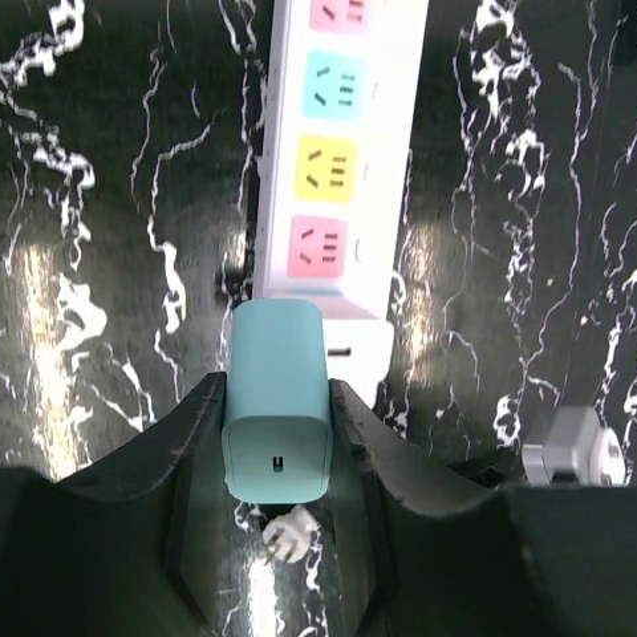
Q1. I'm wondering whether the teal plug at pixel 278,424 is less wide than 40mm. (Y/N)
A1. Y

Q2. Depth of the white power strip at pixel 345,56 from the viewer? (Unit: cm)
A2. about 26.8cm

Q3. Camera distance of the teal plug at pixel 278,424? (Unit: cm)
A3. about 12.4cm

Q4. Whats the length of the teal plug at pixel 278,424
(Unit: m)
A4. about 0.056m

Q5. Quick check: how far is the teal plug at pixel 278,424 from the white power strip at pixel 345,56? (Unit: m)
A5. about 0.220m

